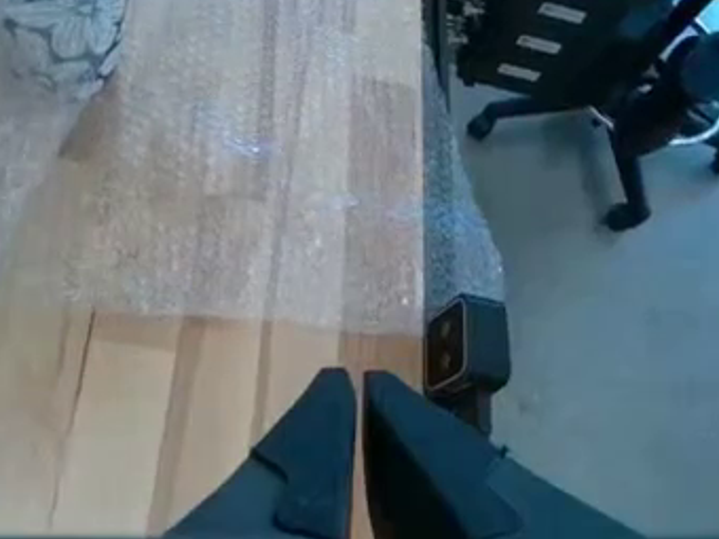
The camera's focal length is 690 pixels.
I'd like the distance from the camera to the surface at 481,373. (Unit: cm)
35
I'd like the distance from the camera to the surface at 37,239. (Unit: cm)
36
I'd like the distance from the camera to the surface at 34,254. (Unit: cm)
36
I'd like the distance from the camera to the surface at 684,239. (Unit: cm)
161
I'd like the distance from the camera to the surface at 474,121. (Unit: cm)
158
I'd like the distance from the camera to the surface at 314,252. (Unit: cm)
41
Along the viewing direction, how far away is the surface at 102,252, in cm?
37
